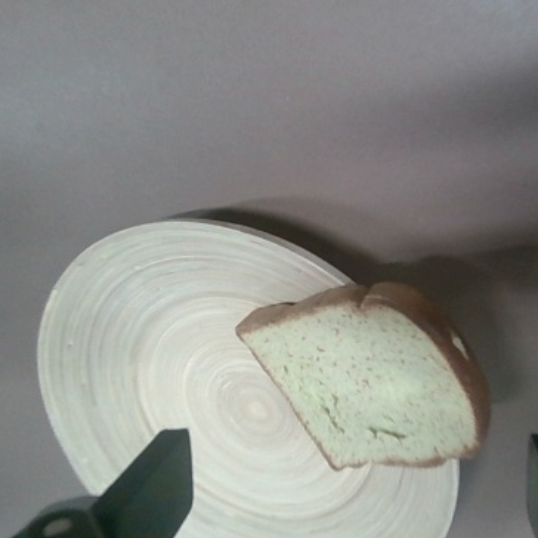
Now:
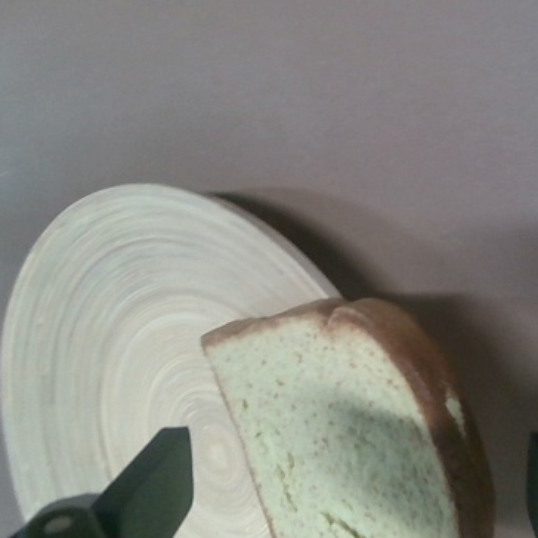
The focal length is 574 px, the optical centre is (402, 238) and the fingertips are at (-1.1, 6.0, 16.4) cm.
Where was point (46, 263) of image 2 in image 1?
[69, 296]
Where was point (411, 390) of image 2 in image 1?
[431, 339]
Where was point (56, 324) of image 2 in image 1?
[86, 342]
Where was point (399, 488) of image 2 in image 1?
[429, 399]
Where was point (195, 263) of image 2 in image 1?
[214, 272]
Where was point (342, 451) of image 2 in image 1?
[380, 385]
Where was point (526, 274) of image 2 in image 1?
[478, 235]
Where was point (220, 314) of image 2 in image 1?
[242, 305]
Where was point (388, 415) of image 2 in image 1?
[415, 357]
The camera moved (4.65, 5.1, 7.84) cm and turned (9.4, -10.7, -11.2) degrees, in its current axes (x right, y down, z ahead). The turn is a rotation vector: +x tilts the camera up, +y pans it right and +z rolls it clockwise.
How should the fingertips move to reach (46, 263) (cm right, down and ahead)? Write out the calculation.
Match in image 1: (69, 296)
Lens distortion: small
Without the rotation = (69, 296) rotated by (-9.4, 10.7, 11.2) degrees = (181, 332)
Shift in x = 181 − 46 = 135 px
Pixels from centre = 181 − 402 = -221 px
Depth = (focal length × move right − pixels from centre × move ahead) / shift = (574 × 4.65 − (-221) × 7.84) / 135 = (2669.1 − (-1732.64)) / 135 = 4401.74 / 135 = 32.6 cm
Right of the camera ≈ -20.5 cm
Down from the camera ≈ 1.4 cm
From the fingertips = (right, down, depth) − fingertips = (-20.5, 1.4, 32.6) − (-1.1, 6.0, 16.4) = (-19.4, -4.6, 16.2) cm
Between the fingers? no
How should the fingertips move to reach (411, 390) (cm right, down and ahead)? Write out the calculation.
Match in image 1: (431, 339)
Lens distortion: small
Without the rotation = (431, 339) rotated by (-9.4, 10.7, 11.2) degrees = (513, 458)
Shift in x = 513 − 411 = 102 px
Pixels from centre = 513 − 402 = 111 px
Depth = (focal length × move right − pixels from centre × move ahead) / shift = (574 × 4.65 − 111 × 7.84) / 102 = (2669.1 − 870.24) / 102 = 1798.86 / 102 = 17.6 cm
Right of the camera = (x − centre x) × depth / focal length = (411 − 402) × 17.6 / 574 = 0.3 cm
Down from the camera = (y − centre y) × depth / focal length = (390 − 238) × 17.6 / 574 = 4.7 cm
From the fingertips = (right, down, depth) − fingertips = (0.3, 4.7, 17.6) − (-1.1, 6.0, 16.4) = (1.4, -1.3, 1.2) cm
Between the fingers? maybe
